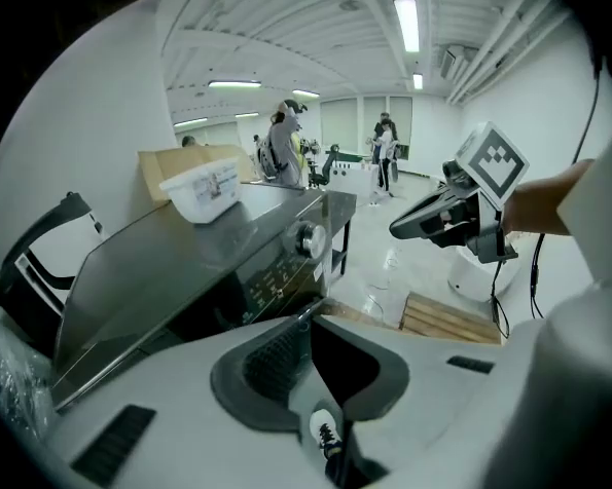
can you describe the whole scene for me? a wide fisheye view shows a bright white room with a dark-topped appliance that has a round knob and a control panel, and a white plastic tub sits on top of it. on the right, an arm reaches in with a second gripper that carries a black and white marker. several people are standing in the background near some equipment, under long ceiling lights.
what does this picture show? it's a gripper's view of an appliance with a knob and a white tub on top, in a white room with people in the background.
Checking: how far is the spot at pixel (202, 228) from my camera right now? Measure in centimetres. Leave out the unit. 24
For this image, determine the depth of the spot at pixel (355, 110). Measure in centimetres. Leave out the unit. 390
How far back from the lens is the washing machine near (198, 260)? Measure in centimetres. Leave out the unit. 17
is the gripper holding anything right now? no, the jaws look open and empty.
